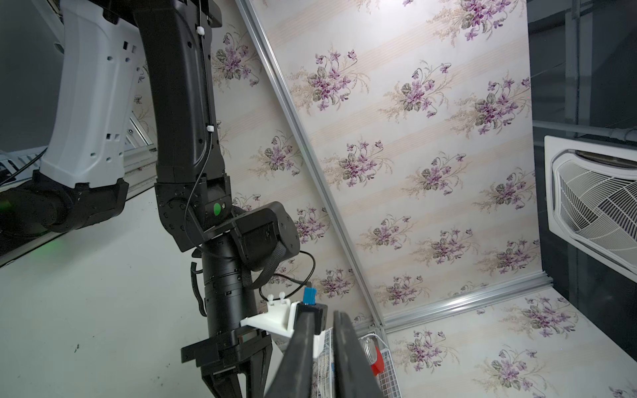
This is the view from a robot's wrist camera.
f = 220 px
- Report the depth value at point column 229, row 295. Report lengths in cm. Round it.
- 26cm
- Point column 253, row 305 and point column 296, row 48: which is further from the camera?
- point column 296, row 48
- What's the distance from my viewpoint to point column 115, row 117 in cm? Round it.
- 27cm
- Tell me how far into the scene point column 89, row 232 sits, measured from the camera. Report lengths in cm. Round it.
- 40cm
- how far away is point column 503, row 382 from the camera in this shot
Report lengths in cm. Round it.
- 58cm
